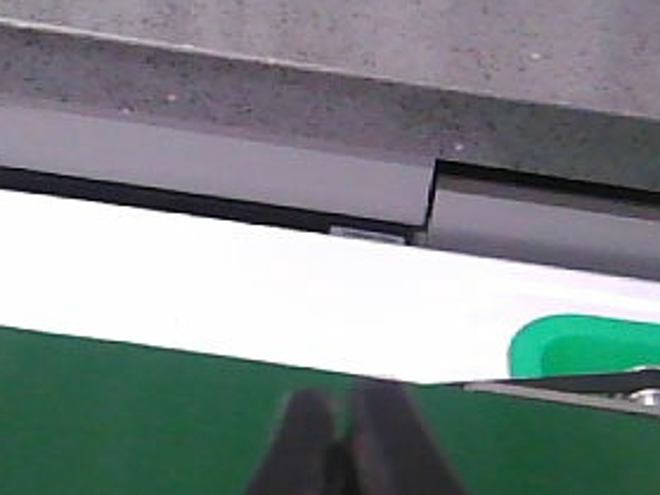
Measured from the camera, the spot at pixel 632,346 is 50 cm away.
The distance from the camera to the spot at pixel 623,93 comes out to 55 cm.
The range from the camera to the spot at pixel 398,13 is 60 cm.
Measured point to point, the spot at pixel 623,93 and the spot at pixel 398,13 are 13 cm apart.
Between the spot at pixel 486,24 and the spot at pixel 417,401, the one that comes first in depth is the spot at pixel 417,401.
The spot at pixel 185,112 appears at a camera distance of 56 cm.
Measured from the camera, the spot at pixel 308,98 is 54 cm away.
